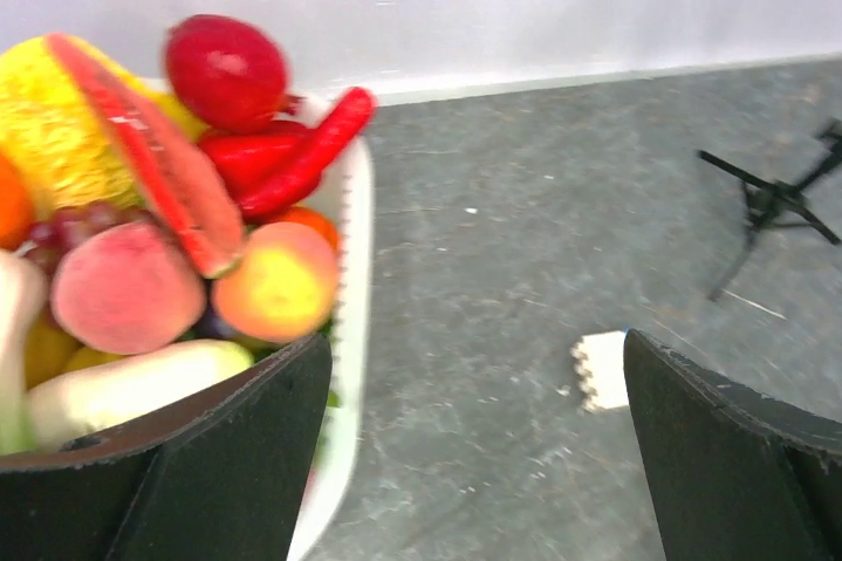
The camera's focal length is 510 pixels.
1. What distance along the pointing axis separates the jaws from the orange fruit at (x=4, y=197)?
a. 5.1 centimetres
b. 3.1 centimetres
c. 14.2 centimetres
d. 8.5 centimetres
c.
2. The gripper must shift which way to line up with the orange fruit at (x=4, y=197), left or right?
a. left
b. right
a.
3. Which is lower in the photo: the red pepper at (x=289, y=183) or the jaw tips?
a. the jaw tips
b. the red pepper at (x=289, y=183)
a.
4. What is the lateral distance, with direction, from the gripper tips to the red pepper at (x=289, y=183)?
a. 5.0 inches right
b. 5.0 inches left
b.
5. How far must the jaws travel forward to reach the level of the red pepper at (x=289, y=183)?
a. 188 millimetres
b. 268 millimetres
a.
